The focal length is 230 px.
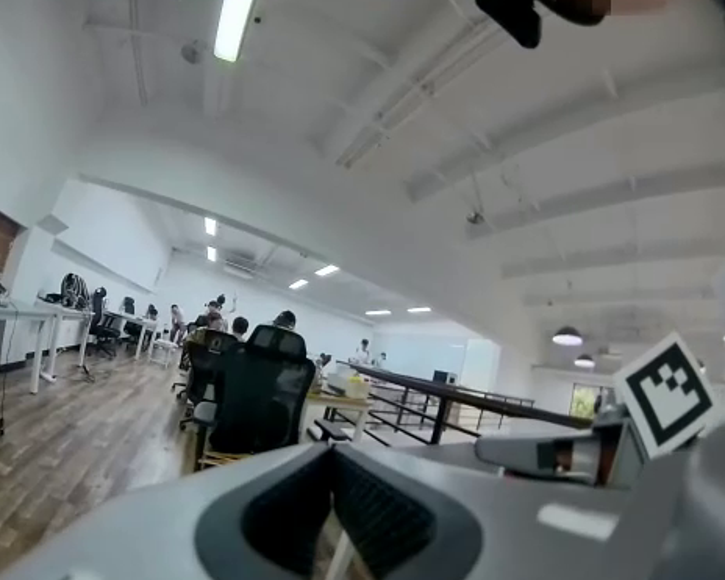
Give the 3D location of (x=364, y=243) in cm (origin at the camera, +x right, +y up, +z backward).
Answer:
(3.7, 62.3, -314.5)

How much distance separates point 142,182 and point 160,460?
2.581 metres

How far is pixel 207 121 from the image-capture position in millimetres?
2120

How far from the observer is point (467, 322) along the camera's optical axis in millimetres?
4434

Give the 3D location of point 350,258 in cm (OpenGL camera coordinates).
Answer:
(-14.3, 39.8, -299.1)

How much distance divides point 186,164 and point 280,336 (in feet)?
7.389

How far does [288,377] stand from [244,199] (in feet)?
6.684

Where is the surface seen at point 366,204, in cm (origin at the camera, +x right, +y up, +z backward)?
(6.8, 118.2, -321.4)

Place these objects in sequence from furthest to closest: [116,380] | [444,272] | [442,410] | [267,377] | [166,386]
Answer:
[444,272]
[166,386]
[116,380]
[442,410]
[267,377]

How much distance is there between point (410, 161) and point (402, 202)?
649 mm

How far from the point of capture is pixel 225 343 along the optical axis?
170.5 cm

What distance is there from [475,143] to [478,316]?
319.8 centimetres

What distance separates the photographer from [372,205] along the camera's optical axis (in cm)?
327.3

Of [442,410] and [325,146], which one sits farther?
[325,146]

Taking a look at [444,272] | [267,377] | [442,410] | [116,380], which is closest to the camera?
[267,377]

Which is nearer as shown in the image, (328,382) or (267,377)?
(267,377)

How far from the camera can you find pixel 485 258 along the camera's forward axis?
15.882 ft

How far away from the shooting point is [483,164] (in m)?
2.684

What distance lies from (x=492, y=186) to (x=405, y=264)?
1712 mm

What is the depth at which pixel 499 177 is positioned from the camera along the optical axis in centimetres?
296.3

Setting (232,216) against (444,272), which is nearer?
(232,216)

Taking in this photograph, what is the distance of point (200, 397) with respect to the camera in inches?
65.55

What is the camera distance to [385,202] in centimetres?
340.2
